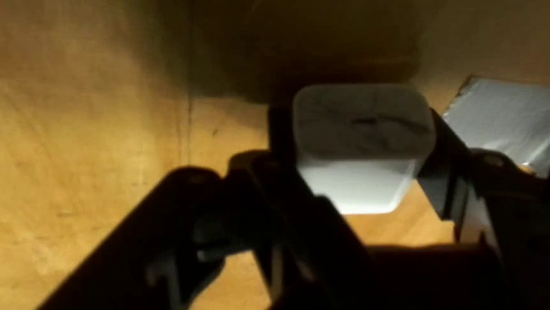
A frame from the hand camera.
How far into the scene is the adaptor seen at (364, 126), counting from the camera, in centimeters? The adaptor seen at (364, 126) sits about 13.6cm away.
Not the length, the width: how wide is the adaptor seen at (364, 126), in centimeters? Roughly 3.9cm.
